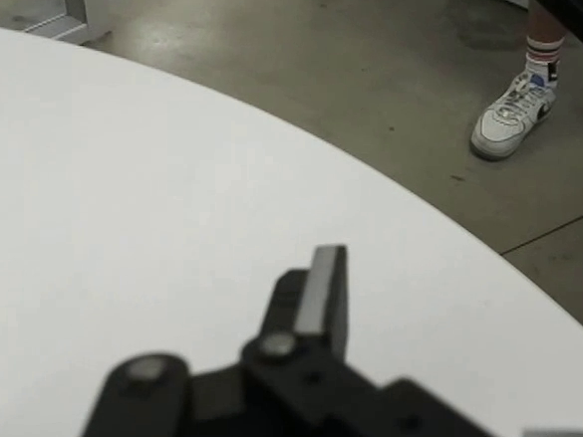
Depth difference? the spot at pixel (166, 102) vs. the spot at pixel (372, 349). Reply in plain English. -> Along the optical axis, the spot at pixel (166, 102) is offset behind the spot at pixel (372, 349) by 105 millimeters.
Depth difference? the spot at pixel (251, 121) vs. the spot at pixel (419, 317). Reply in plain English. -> Along the optical axis, the spot at pixel (251, 121) is offset behind the spot at pixel (419, 317) by 88 millimeters.
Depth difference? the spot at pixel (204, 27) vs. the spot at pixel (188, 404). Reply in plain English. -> Along the optical axis, the spot at pixel (204, 27) is offset behind the spot at pixel (188, 404) by 1808 millimeters.
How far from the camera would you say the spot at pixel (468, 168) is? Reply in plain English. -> Along the camera's viewing axis, the spot at pixel (468, 168) is 1565 millimeters out.
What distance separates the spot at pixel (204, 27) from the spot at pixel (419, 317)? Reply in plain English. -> A straight line from the spot at pixel (204, 27) to the spot at pixel (419, 317) would be 1729 millimeters long.
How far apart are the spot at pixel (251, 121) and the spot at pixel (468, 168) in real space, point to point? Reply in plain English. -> As the crow flies, the spot at pixel (251, 121) to the spot at pixel (468, 168) is 1257 millimeters.
